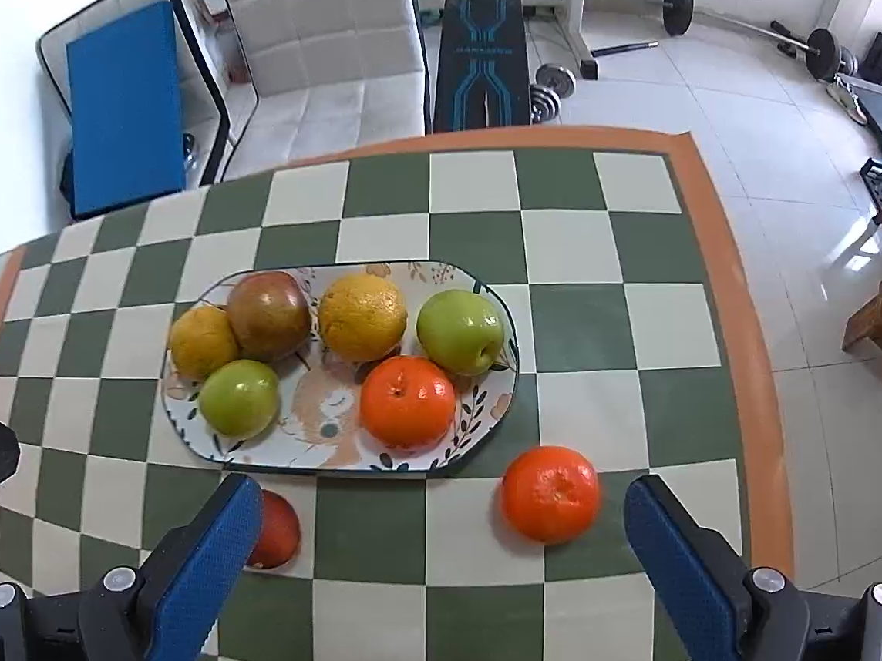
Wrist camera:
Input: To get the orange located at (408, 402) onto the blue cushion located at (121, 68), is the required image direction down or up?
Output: up
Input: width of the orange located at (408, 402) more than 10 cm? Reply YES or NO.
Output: NO
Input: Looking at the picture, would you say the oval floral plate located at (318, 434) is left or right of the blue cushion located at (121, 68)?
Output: right
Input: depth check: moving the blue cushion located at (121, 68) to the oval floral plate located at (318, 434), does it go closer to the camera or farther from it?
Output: closer
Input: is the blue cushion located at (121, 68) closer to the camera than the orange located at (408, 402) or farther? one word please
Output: farther
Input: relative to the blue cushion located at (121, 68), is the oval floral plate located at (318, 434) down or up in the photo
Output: down
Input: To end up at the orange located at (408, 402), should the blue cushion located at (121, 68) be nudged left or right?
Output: right
